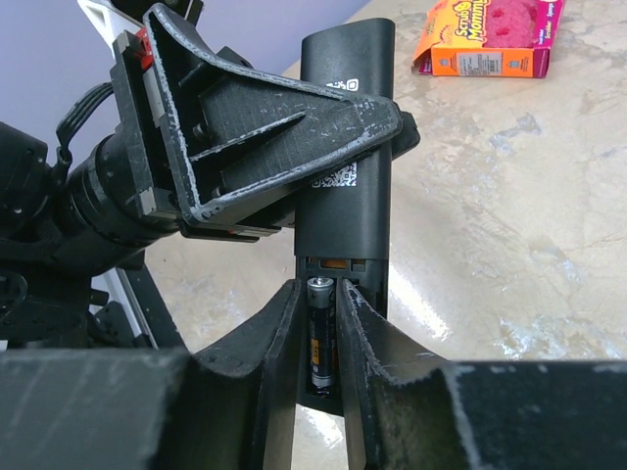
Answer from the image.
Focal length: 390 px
farther from camera (point (18, 73) vs point (160, 417)) = Point (18, 73)
point (440, 159) z distance from camera = 439 millimetres
distance from point (440, 159) to point (232, 204) = 351 millimetres
estimated depth of point (232, 204) = 141 millimetres
point (535, 286) distance from viewpoint = 346 millimetres
point (500, 86) depth value = 456 millimetres
distance from camera to point (37, 211) = 188 millimetres
